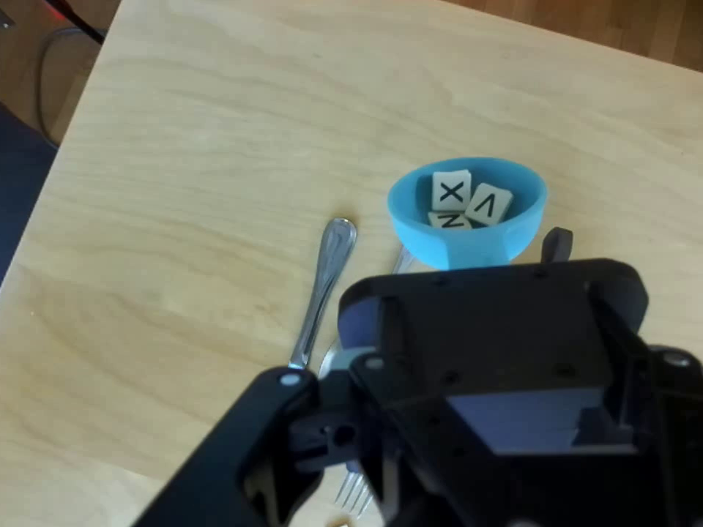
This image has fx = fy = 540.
The spot at [698, 90] is how far from the camera? [inches]
Answer:
16.6 inches
dist the spot at [577, 154] to the spot at [358, 277]? [inches]
Answer:
8.0 inches
please estimate depth for the spot at [515, 472]
[inches]
Answer:
3.1 inches
What's the depth of the spot at [577, 154] in this frame? [inches]
Answer:
16.6 inches
Which lies at a shorter distance from the camera: the spot at [504, 408] or the spot at [358, 277]?
Answer:
the spot at [504, 408]
depth from camera for the spot at [372, 505]
[inches]
Answer:
15.3 inches
